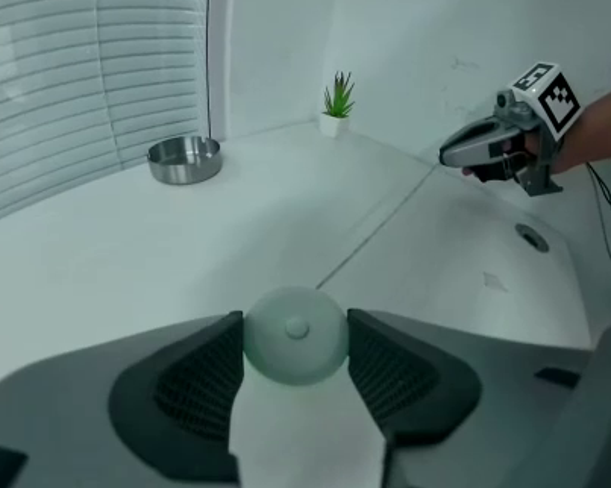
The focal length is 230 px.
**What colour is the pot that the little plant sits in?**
White

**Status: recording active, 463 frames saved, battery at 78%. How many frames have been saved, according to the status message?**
463 frames

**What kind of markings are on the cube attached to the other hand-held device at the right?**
It has black and white square marker patterns on its faces.

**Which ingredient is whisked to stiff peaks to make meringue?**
Egg whites

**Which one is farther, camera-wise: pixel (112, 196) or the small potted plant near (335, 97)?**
the small potted plant near (335, 97)

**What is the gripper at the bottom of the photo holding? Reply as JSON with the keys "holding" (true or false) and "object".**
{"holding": true, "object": "round pale-green object with a small button in the middle"}

